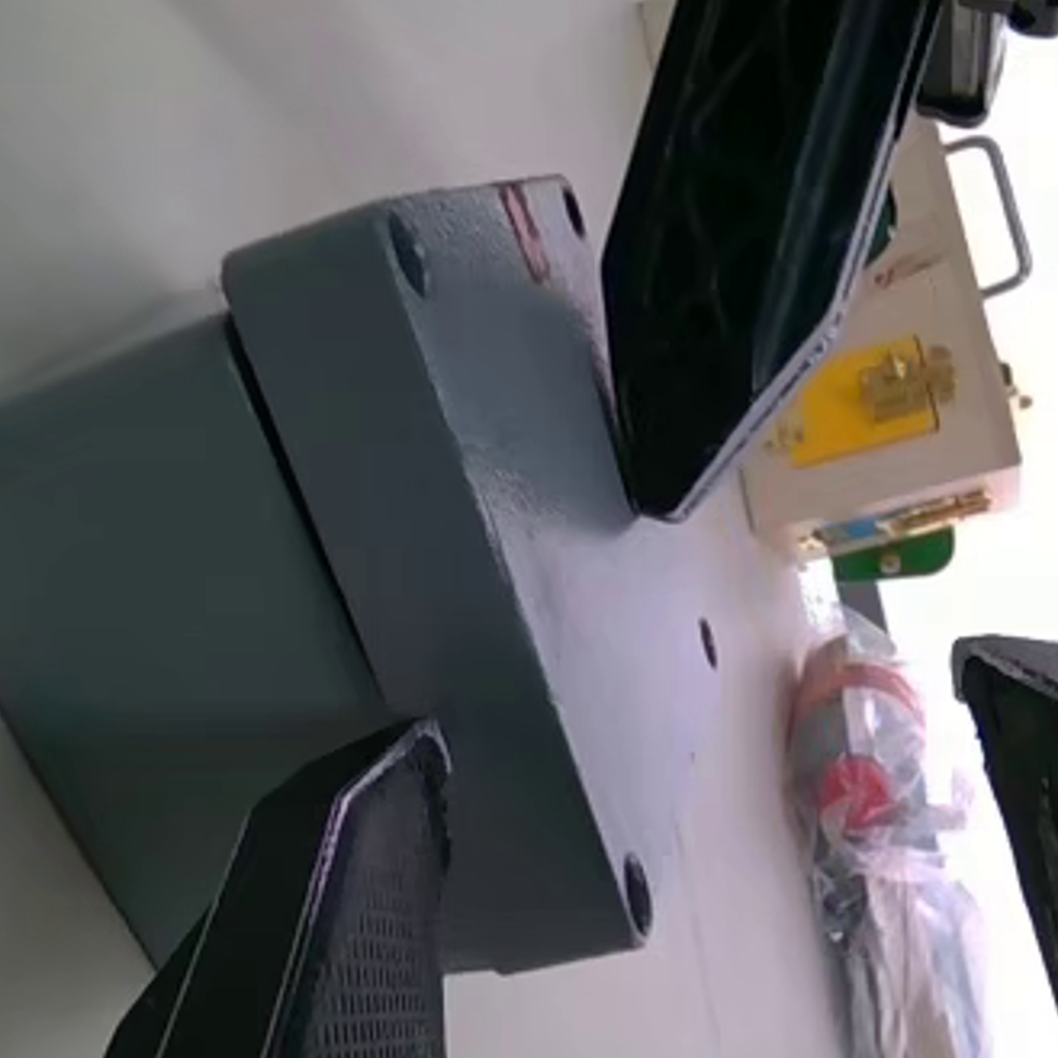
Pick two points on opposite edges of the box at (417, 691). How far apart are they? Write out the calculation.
Actual size ≈ 6.5 cm
Opposite edges: (206, 315), (569, 960)
Apparent size = √((569 − 206)² + (960 − 315)²) = 740 px
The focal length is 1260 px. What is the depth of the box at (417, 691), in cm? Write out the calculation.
Distance from the camera = focal length × actual size / apparent size = 1260 × 6.5 / 740 = 11.1 cm
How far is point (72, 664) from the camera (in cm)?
10.9
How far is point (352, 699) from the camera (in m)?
0.111
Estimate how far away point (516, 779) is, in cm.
11.0
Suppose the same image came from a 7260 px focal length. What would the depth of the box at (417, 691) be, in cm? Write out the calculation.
Distance from the camera = focal length × actual size / apparent size = 7260 × 6.5 / 740 = 63.8 cm
